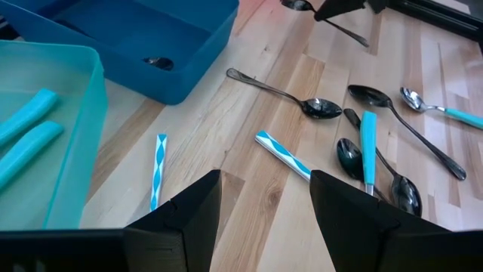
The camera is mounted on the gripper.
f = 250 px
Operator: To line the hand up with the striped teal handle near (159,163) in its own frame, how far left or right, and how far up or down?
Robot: 102 mm left, then 60 mm down
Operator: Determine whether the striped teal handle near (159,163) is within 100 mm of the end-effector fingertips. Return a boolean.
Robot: False
